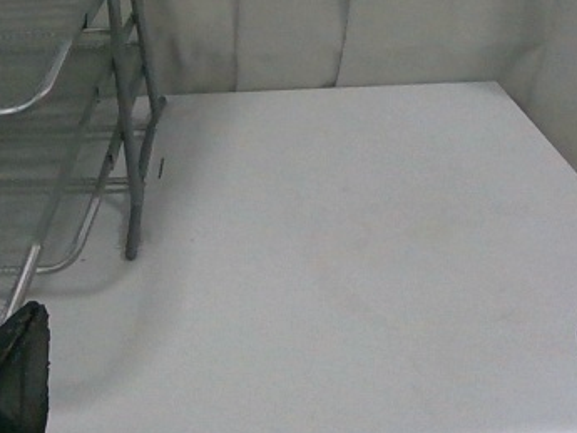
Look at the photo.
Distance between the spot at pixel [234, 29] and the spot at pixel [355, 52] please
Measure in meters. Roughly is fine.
About 0.14 m
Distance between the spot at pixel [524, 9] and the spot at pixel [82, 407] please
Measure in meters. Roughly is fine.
About 0.61 m
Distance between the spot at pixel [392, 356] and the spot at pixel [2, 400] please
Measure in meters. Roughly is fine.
About 0.38 m
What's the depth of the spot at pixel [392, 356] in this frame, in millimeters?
About 446 mm
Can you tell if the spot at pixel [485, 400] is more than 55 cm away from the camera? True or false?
False
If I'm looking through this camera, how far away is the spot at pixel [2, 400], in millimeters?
About 83 mm
